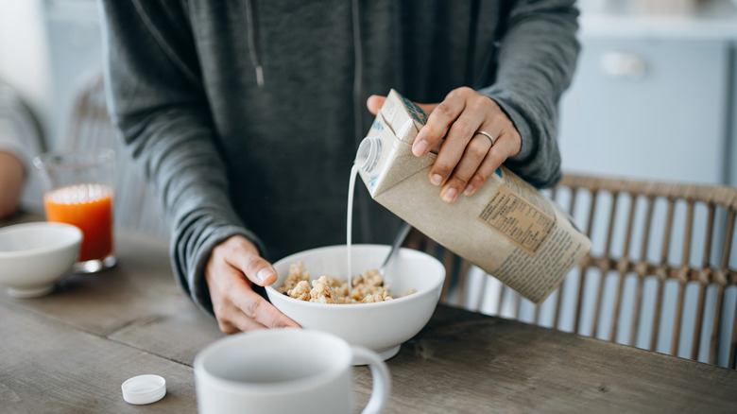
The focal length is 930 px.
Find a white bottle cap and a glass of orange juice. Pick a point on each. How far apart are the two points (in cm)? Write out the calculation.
White bottle cap: at (144, 389), depth: about 71.6 cm
Glass of orange juice: at (82, 200), depth: about 102.4 cm
Difference across the image: about 20.4 cm
Depth difference = 102.4 - 71.6 = 30.8 cm
Total distance = sqrt(difference across the image^2 + depth difference^2) = sqrt(20.4^2 + 30.8^2) = 36.9 cm
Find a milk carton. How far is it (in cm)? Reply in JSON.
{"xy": [476, 218], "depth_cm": 74.0}
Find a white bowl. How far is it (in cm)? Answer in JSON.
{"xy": [367, 317], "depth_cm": 70.5}
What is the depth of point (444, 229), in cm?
74.3
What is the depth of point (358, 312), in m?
0.702
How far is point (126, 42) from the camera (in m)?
0.994
